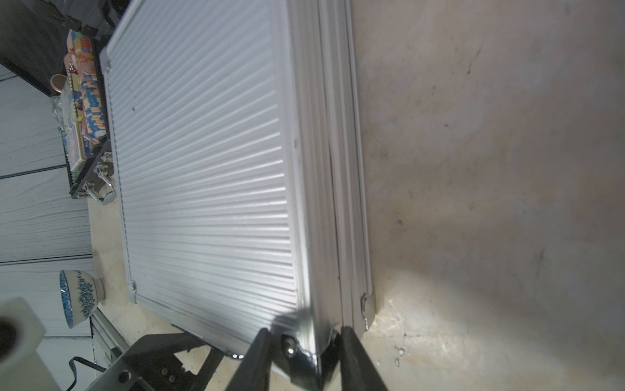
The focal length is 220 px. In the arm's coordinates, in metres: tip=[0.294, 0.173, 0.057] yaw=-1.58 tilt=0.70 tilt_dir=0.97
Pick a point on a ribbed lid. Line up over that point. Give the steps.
Ribbed lid: at (202, 168)
Where the gripper would land: (310, 328)
Error right in the picture ≈ -0.063 m
Error up in the picture ≈ 0.064 m
Picture right, in the arm's axes = (cos(yaw), sin(yaw)) = (cos(-1.58), sin(-1.58)) = (-0.009, -1.000)
Picture up, in the arm's axes = (-sin(yaw), cos(yaw)) = (1.000, -0.009)
Move = error right × picture right + error up × picture up = -0.063 × (-0.009, -1.000) + 0.064 × (1.000, -0.009) = (0.065, 0.062) m
New position = tip + move = (0.294, 0.173) + (0.065, 0.062) = (0.359, 0.235) m
Distance to move = √(0.065² + 0.062²) = 0.090 m
Already lined up (within 0.02 m)? 0.090 ≥ 0.02, so no
